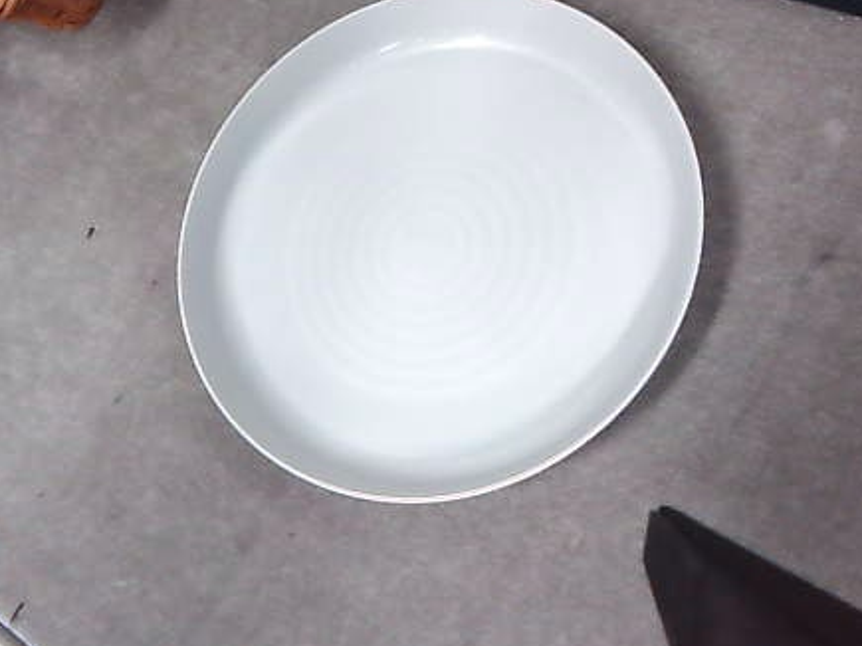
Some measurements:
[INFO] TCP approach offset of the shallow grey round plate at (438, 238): 21 centimeters
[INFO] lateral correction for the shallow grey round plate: right
